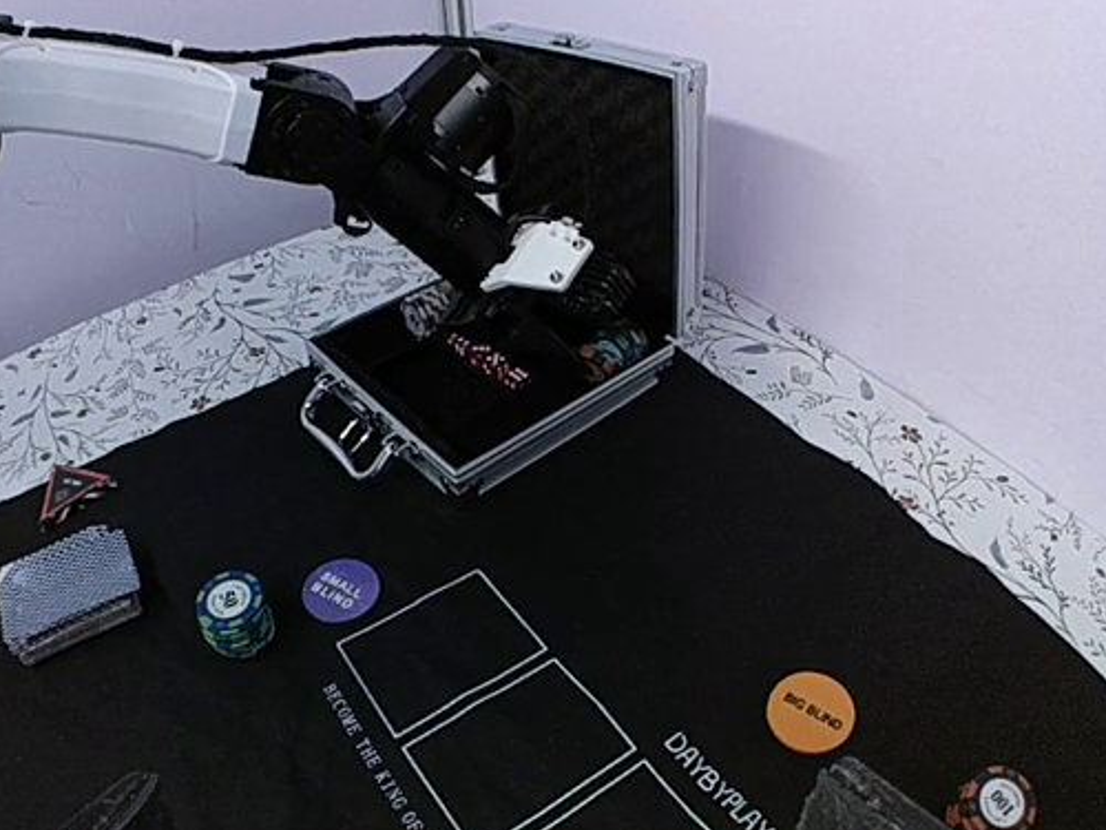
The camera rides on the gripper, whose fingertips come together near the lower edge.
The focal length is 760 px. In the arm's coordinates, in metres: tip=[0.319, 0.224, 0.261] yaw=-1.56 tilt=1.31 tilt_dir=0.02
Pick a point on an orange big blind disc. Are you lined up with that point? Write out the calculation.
Orange big blind disc: at (810, 704)
Going straight down, the gripper lands: below the image
Gap right in the image ~ 0.156 m
Gap up in the image ~ 0.137 m
Image right, in the arm's axes = (cos(yaw), sin(yaw)) = (cos(-1.56), sin(-1.56)) = (0.011, -1.000)
Image up, in the arm's axes = (-sin(yaw), cos(yaw)) = (1.000, 0.011)
Move = gap right * image right + gap up * image up = 0.156 * (0.011, -1.000) + 0.137 * (1.000, 0.011) = (0.139, -0.154) m
Target = tip + move = (0.319, 0.224) + (0.139, -0.154) = (0.458, 0.070) m
Length of the move = sqrt(0.139**2 + (-0.154)**2) = 0.207 m
Lined up (within 0.02 m)? 0.207 >= 0.02, so no
